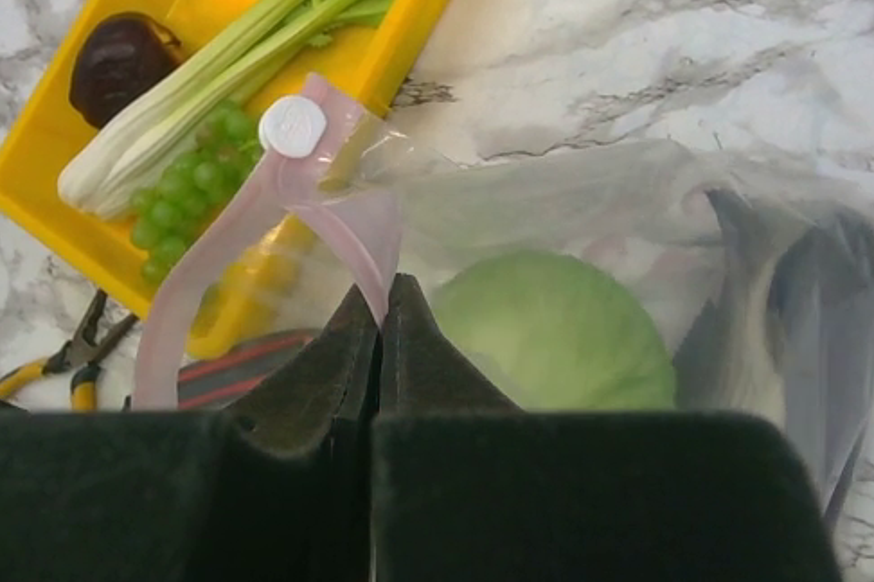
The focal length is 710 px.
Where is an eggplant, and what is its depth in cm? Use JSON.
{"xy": [128, 54], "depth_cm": 47.8}
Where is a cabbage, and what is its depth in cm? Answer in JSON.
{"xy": [560, 336], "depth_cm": 31.7}
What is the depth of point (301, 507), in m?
0.05
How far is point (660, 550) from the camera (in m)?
0.03
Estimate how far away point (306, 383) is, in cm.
8.9
